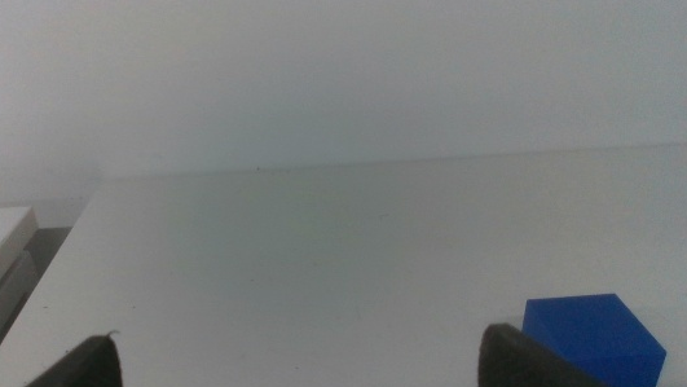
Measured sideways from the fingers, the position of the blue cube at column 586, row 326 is 15 centimetres to the right.
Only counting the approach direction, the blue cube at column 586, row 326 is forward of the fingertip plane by 16 centimetres.
